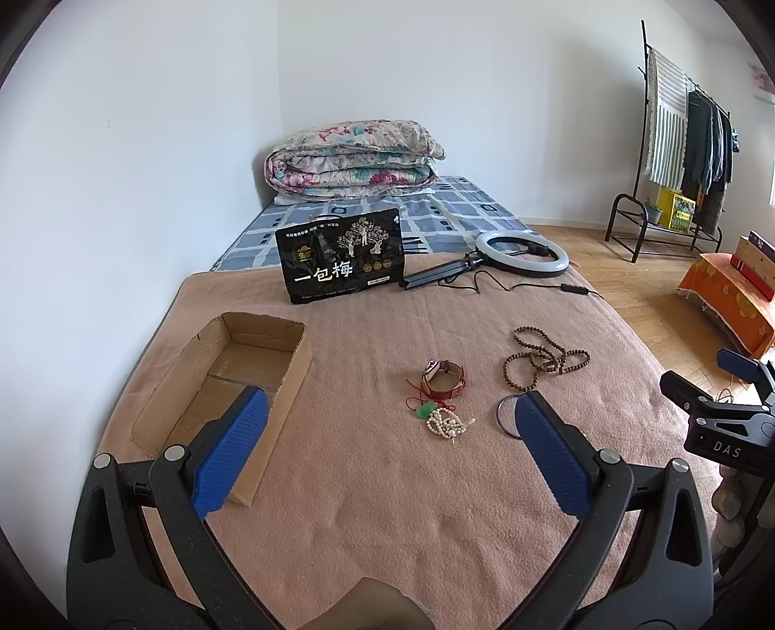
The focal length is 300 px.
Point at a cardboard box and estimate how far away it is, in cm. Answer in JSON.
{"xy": [238, 351], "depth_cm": 43.6}
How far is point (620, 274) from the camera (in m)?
1.291
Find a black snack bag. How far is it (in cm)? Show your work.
Position in the image: (332, 254)
Edge pixels: (282, 266), (401, 240)
Size in the image = √((401 - 282)² + (266 - 240)²) = 122 px
Actual size ≈ 23.1 cm
Depth = focal length × actual size / size in the image = 300 × 23.1 / 122 = 56.8 cm
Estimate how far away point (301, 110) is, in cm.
131.9
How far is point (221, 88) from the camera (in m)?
0.675
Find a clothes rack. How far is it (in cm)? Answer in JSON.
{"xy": [639, 217], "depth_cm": 142.4}
